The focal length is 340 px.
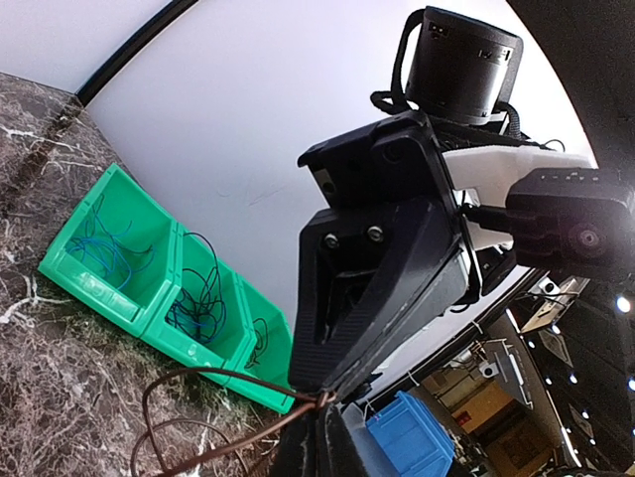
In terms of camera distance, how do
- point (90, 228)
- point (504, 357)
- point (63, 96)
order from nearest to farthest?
point (90, 228) → point (63, 96) → point (504, 357)

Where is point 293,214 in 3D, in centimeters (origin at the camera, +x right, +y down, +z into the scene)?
(-3.3, -5.3, 70.1)

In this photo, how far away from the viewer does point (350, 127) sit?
67.1cm

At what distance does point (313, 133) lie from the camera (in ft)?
2.205

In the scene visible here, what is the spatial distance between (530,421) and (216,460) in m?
4.807

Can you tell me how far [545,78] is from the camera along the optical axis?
0.646 meters

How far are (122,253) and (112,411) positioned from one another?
0.733ft

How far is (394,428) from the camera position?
655mm

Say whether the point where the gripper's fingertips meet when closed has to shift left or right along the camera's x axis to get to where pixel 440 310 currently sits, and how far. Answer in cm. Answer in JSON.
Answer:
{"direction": "right", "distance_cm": 4.9}

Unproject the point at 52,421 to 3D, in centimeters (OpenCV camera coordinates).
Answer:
(-18.8, 13.3, 17.4)

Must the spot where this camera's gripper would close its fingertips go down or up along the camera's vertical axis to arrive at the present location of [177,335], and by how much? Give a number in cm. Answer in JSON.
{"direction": "down", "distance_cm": 4.4}

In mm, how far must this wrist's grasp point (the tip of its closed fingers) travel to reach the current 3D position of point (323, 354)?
22

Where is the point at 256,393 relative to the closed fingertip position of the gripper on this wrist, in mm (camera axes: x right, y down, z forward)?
(-69, 139, 306)

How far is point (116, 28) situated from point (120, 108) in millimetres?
186

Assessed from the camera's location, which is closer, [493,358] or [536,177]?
[536,177]

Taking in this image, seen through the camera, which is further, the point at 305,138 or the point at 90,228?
the point at 305,138

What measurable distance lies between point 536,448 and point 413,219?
16.226 ft

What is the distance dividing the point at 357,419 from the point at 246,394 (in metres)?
0.422

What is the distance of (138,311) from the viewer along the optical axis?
0.297 metres

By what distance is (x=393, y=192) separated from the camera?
13.3 cm

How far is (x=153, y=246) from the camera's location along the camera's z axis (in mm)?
399

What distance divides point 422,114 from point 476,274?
8.5 centimetres

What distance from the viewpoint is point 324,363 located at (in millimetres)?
102

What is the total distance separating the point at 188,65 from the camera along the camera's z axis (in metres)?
0.639

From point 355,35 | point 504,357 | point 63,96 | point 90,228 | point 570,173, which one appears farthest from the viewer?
point 504,357

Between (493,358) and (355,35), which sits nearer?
(355,35)

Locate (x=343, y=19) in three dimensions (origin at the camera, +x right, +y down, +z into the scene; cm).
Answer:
(7.5, -47.5, 62.7)
